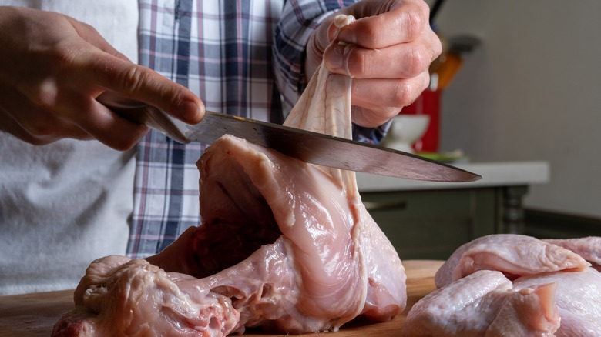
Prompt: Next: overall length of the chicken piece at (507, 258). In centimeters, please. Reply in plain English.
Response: End to end, the chicken piece at (507, 258) spans about 11.1 cm.

